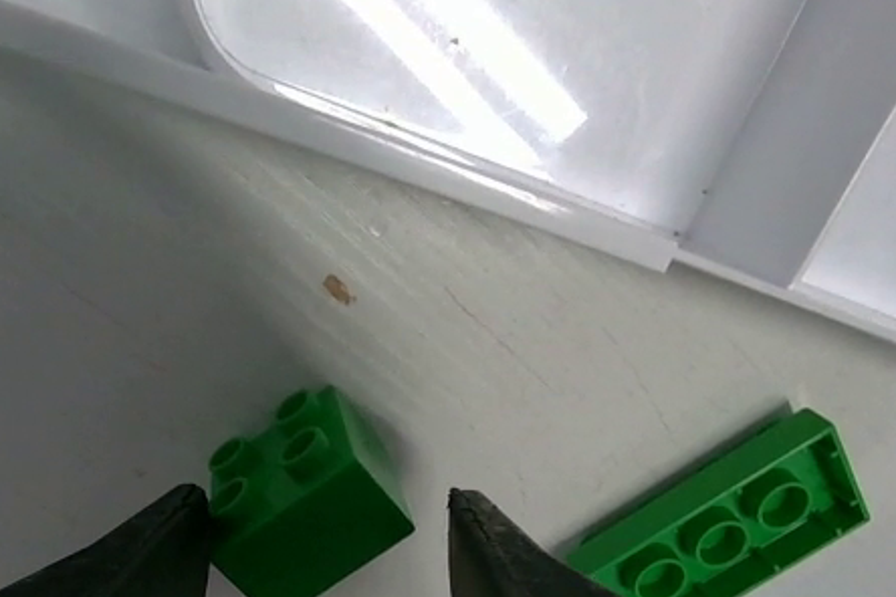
**does the gripper need to shift left to line up with the white tray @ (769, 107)
1) No
2) Yes**
1) No

**The dark green plastic brick @ (739, 521) is on the left or the right of the end effector?
1) right
2) left**
1) right

**How far off is the dark green plastic brick @ (739, 521) from whoever took this picture?
1) 19.0 in
2) 11.5 in
3) 7.0 in**
3) 7.0 in

**Report the distance the white tray lies ahead of the fingertips along the gripper's heading.
1) 1.0 in
2) 2.0 in
3) 0.6 in**
2) 2.0 in

